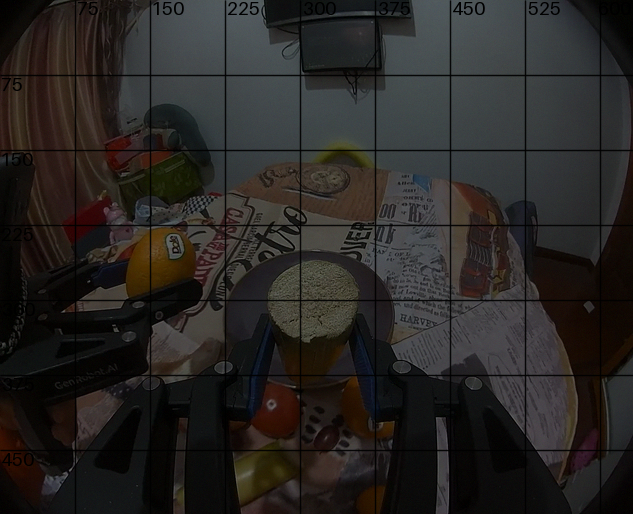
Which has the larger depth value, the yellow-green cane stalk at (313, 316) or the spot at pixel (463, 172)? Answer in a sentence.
Given the yellow-green cane stalk at (313, 316) and the spot at pixel (463, 172), the farther one from the lens is the spot at pixel (463, 172).
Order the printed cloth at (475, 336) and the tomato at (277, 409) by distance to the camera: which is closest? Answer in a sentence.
Of the printed cloth at (475, 336) and the tomato at (277, 409), the shallower in depth is the tomato.
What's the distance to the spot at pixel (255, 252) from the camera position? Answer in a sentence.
The z-distance from the camera to the spot at pixel (255, 252) is 39.0 centimeters.
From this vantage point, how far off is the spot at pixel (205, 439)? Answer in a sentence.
The estimated depth of the spot at pixel (205, 439) from the camera is 4.5 centimeters.
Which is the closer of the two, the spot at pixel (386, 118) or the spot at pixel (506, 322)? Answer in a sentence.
Of the spot at pixel (506, 322) and the spot at pixel (386, 118), the one nearer the lens is the spot at pixel (506, 322).
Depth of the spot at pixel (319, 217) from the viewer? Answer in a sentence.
From where the picture was taken, the spot at pixel (319, 217) is about 47.1 centimeters away.
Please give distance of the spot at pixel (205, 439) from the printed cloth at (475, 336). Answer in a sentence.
The real-world distance between the spot at pixel (205, 439) and the printed cloth at (475, 336) is approximately 29.4 centimeters.
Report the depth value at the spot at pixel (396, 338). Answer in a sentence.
The distance between the camera and the spot at pixel (396, 338) comes out to 25.1 centimeters.
